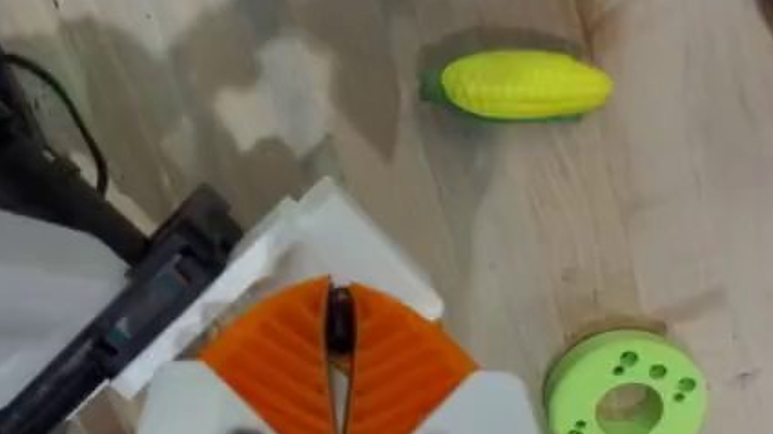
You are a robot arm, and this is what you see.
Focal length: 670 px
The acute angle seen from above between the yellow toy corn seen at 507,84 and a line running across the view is 2 deg.
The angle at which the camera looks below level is 76 deg.
